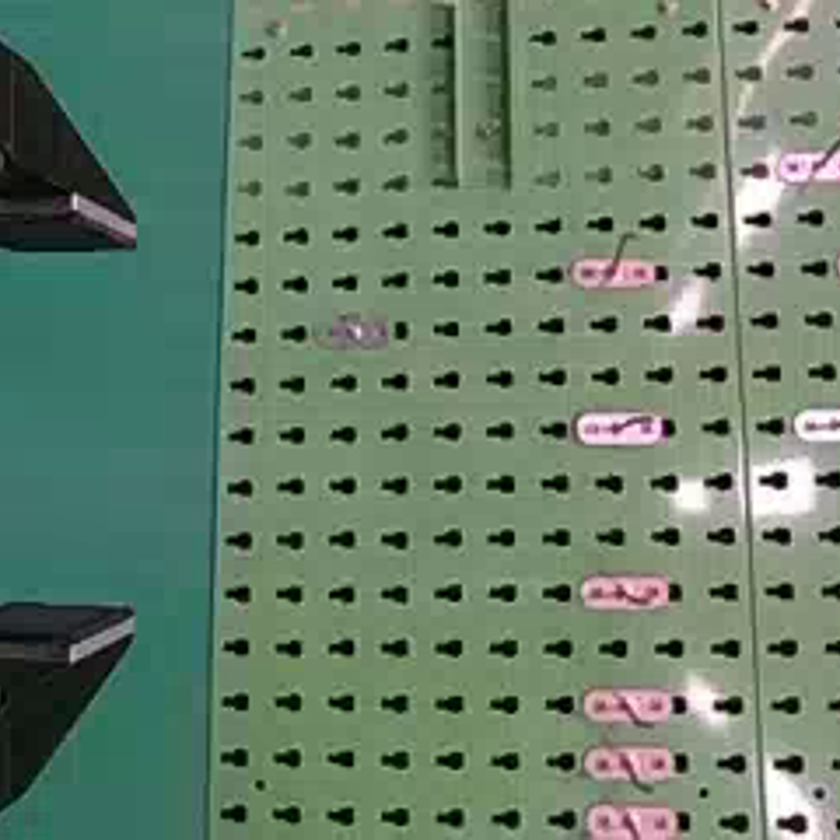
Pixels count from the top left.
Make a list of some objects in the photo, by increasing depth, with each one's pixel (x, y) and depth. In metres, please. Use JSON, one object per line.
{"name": "pink pegboard hook", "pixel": [638, 764], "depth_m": 0.700}
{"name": "pink pegboard hook", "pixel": [652, 708], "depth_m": 0.704}
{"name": "pink pegboard hook", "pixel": [624, 593], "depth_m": 0.719}
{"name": "pink pegboard hook", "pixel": [593, 428], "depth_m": 0.737}
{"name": "pink pegboard hook", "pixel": [593, 274], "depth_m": 0.758}

